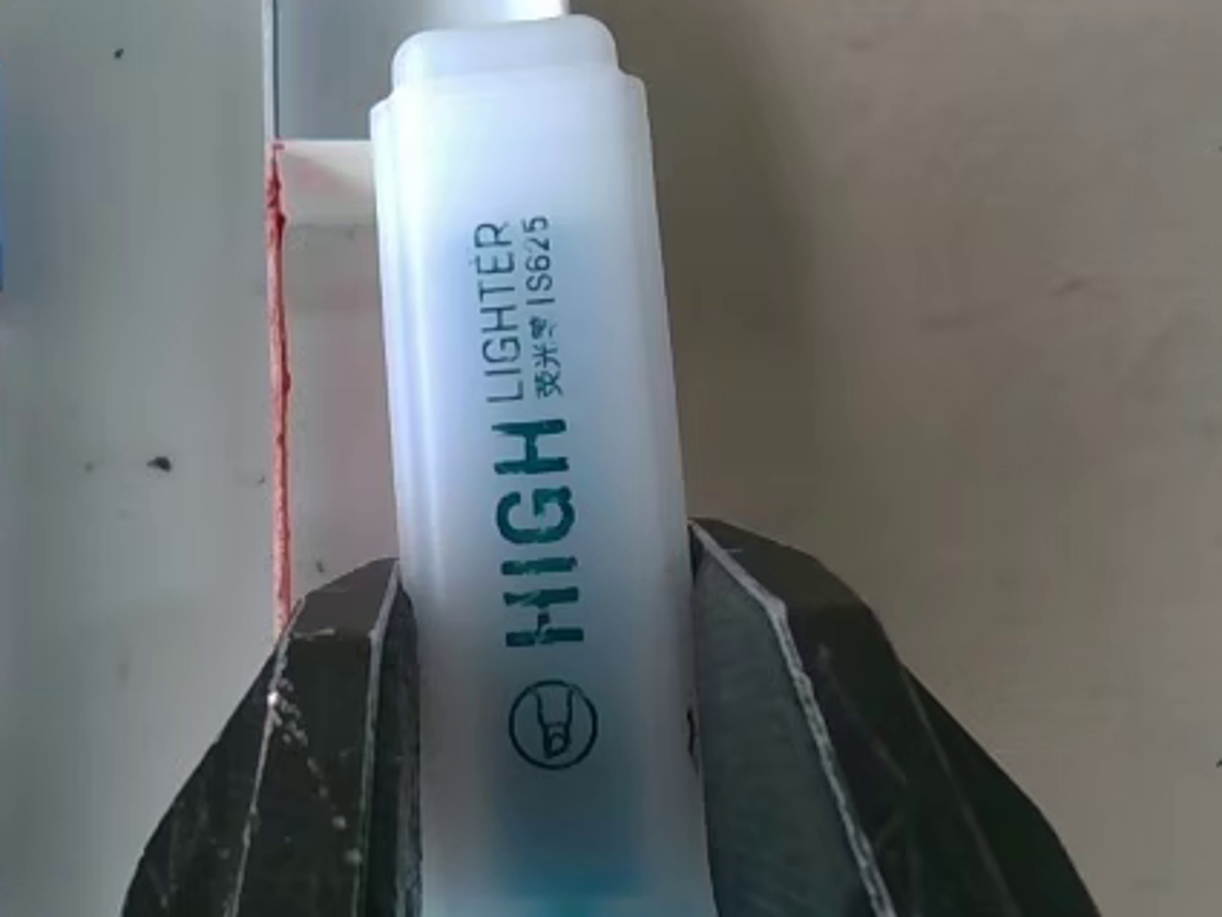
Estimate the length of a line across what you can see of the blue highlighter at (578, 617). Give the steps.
Actual size ≈ 2.3 cm
Endpoints: (419, 625), (692, 613)
Size in the image = √((692 − 419)² + (625 − 613)²) = 273 px
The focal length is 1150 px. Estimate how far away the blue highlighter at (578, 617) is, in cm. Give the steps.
Depth = focal length × actual size / size in the image = 1150 × 2.3 / 273 = 9.7 cm
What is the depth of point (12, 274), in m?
0.13
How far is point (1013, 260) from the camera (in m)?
0.15
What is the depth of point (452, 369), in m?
0.10
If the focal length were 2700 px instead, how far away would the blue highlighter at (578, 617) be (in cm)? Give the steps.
Depth = focal length × actual size / size in the image = 2700 × 2.3 / 273 = 22.7 cm
